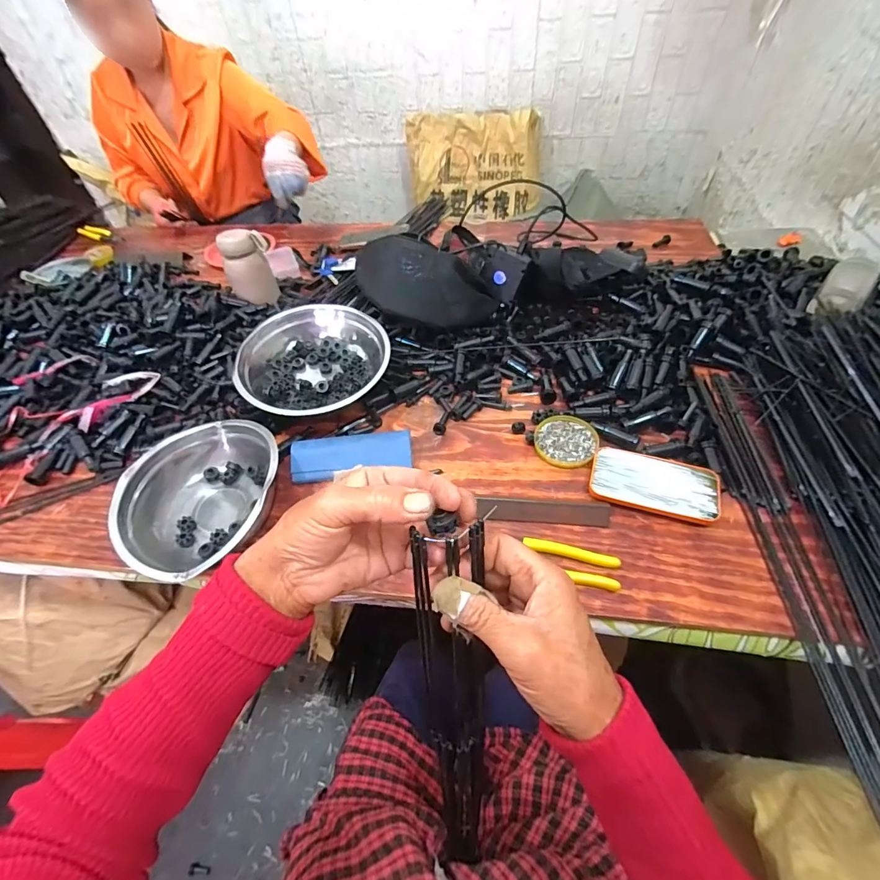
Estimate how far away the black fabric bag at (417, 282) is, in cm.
70.6
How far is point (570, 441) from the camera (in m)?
0.58
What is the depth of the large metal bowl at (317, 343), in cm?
66.7
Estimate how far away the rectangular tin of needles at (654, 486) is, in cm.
52.7
